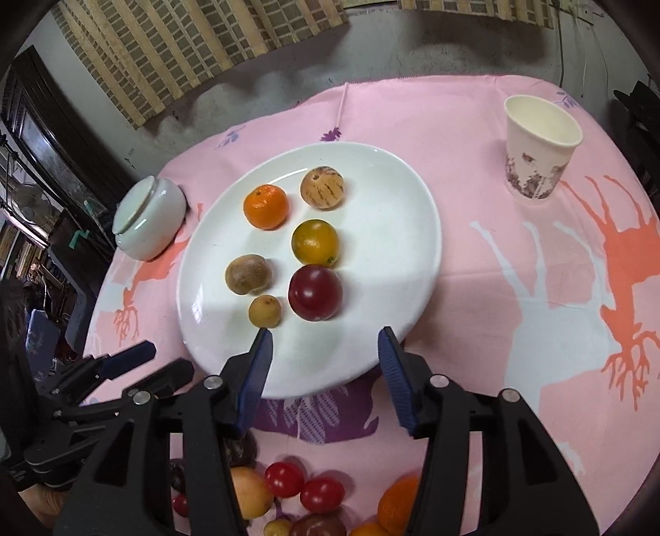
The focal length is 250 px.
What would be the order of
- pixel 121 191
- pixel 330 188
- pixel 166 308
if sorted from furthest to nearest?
pixel 121 191
pixel 166 308
pixel 330 188

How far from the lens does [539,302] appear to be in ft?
0.457

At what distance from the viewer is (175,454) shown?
17.9cm

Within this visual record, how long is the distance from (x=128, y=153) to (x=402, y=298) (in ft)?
4.805

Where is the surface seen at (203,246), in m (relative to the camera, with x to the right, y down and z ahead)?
(-0.142, -0.027, 0.266)

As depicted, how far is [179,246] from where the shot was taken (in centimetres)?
31.5

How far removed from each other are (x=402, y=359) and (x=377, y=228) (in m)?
0.146

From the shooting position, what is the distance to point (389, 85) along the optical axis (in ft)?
1.044

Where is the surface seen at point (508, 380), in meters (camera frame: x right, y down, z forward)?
(0.125, 0.077, 0.129)

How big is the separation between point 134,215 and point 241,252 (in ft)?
0.609

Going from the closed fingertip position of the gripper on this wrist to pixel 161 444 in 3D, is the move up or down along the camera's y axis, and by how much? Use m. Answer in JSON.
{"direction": "down", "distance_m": 0.017}

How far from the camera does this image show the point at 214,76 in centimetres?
55.8

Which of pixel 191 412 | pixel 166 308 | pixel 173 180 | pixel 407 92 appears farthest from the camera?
pixel 173 180

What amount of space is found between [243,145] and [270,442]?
1.348 feet

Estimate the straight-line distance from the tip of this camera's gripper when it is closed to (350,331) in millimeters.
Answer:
56

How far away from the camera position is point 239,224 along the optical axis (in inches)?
10.95

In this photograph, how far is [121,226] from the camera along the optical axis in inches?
10.85

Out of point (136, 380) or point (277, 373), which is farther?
point (136, 380)

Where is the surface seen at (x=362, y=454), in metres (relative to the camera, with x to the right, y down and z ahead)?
(0.025, 0.130, 0.143)

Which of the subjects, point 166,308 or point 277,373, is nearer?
point 277,373

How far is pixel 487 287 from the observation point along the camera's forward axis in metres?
0.163

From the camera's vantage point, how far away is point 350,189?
244 millimetres

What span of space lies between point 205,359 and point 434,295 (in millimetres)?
191

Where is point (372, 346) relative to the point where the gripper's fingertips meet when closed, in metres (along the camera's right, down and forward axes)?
(0.029, 0.014, 0.030)

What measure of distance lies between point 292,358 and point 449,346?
0.385ft

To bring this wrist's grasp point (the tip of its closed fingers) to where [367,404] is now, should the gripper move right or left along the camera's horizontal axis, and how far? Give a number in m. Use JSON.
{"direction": "right", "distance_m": 0.027}

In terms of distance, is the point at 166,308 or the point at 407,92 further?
the point at 407,92
